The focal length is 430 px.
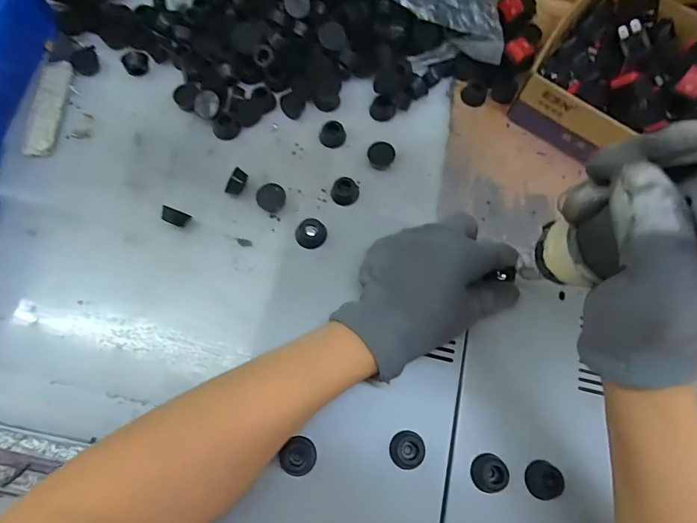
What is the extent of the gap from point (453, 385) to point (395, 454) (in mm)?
64

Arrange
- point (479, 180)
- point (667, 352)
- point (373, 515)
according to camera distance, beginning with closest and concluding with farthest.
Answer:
1. point (667, 352)
2. point (373, 515)
3. point (479, 180)

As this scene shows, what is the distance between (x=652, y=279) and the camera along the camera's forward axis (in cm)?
16.5

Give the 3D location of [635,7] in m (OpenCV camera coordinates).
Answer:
(0.269, -0.239, 0.405)

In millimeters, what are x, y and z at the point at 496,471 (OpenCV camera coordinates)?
(101, 144, 296)

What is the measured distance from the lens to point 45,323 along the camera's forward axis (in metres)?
0.337

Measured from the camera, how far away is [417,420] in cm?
31.2

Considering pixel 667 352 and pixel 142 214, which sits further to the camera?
pixel 142 214

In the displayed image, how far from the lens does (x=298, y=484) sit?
0.296 m

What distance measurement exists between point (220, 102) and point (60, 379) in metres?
0.262

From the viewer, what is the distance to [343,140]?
40.0 cm

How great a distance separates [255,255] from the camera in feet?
1.200

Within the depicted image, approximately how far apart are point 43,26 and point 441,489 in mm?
527

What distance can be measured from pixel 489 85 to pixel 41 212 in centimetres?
42.5

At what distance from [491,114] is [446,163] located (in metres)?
0.073

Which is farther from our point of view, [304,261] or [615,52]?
[615,52]

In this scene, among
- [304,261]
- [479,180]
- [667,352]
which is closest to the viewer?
[667,352]

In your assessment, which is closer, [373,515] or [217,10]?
[373,515]

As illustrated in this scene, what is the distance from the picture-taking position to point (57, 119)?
15.48 inches

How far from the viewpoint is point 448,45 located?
41.0 centimetres

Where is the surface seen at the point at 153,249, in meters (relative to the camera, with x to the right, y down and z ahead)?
(-0.164, -0.010, 0.363)

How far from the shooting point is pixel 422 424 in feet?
1.020

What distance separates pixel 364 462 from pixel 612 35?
434 mm
